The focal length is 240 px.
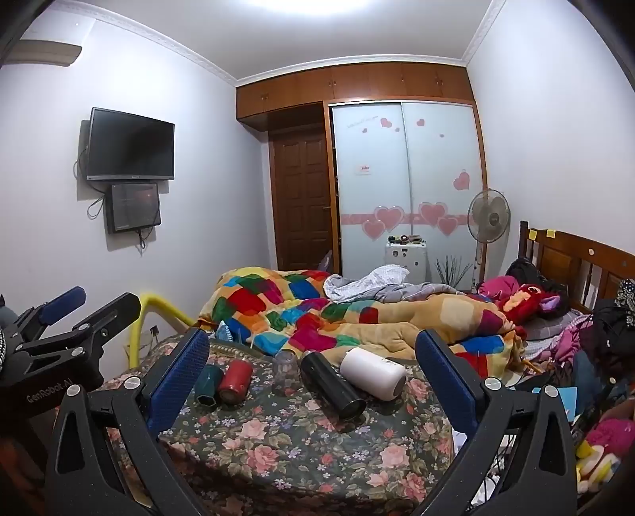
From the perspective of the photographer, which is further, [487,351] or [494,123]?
[494,123]

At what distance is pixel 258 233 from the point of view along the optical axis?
305.7 cm

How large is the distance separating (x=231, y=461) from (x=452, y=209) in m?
2.440

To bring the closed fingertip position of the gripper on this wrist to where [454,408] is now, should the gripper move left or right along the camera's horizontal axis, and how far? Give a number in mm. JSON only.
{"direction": "right", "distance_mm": 55}

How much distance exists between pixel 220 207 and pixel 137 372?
193.0 cm

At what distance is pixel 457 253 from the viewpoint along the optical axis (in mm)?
2086

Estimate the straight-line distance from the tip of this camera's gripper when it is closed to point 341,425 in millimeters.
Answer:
400

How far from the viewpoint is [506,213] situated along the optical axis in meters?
1.446

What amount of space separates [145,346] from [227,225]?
4.763 ft

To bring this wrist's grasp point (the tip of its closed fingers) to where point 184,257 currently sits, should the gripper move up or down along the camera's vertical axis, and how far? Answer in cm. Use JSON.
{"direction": "up", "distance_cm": 7.6}

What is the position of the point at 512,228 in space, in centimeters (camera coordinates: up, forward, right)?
(27.0, 144.2, 162.3)

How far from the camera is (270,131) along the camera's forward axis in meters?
2.982

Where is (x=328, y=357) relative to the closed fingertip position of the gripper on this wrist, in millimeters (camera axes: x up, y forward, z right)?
(-265, 615, 61)

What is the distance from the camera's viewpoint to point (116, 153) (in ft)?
3.292

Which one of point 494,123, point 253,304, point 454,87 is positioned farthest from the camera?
point 454,87

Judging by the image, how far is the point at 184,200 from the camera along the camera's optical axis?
1.759m

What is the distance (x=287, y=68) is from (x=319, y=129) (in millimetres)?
942

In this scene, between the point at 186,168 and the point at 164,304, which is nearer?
the point at 164,304

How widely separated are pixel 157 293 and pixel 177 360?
174.7 centimetres

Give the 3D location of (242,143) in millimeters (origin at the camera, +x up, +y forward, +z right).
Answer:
(1404, 2579, -783)

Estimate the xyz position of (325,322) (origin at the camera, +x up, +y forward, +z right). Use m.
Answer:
(-0.250, 1.014, 0.069)

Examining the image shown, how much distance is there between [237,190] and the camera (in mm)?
2542

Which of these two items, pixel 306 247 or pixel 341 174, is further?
pixel 306 247

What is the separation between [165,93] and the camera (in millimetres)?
1325

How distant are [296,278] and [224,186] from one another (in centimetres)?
147.0

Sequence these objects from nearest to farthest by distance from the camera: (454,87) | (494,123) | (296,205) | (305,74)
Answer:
1. (494,123)
2. (454,87)
3. (305,74)
4. (296,205)

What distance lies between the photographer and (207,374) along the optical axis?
49.6 centimetres
